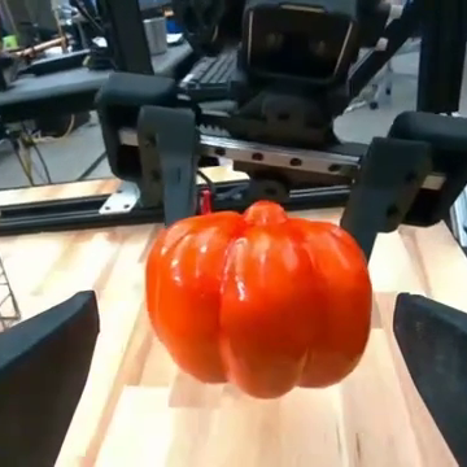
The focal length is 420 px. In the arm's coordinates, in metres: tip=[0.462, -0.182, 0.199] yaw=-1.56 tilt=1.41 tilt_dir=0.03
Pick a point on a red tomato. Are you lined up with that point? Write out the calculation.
Red tomato: at (260, 301)
Going straight down, the gripper lands at: (254, 361)
Offset right in the image ≈ 0.004 m
Offset up in the image ≈ 0.009 m
Image right, in the arm's axes = (cos(yaw), sin(yaw)) = (cos(-1.56), sin(-1.56)) = (0.011, -1.000)
Image up, in the arm's axes = (-sin(yaw), cos(yaw)) = (1.000, 0.011)
Move = offset right * image right + offset up * image up = 0.004 * (0.011, -1.000) + 0.009 * (1.000, 0.011) = (0.009, -0.004) m
Target = tip + move = (0.462, -0.182) + (0.009, -0.004) = (0.471, -0.186) m
Length of the move = sqrt(0.009^2 + (-0.004)^2) = 0.010 m
Lined up (within 0.02 m)? 0.010 < 0.02, so yes
